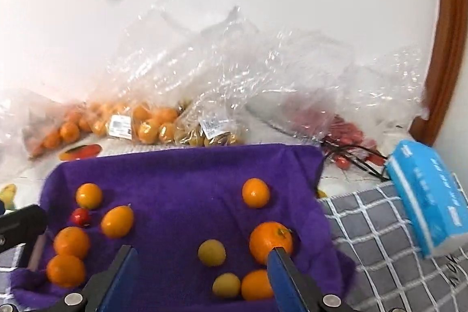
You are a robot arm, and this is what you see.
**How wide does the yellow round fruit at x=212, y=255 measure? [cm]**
2.8cm.

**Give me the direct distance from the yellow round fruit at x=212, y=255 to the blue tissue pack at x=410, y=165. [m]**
0.281m.

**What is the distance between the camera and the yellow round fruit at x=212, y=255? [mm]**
237mm.

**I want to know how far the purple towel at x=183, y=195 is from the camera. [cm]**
31.5cm.

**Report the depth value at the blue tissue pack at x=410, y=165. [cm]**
24.4cm.

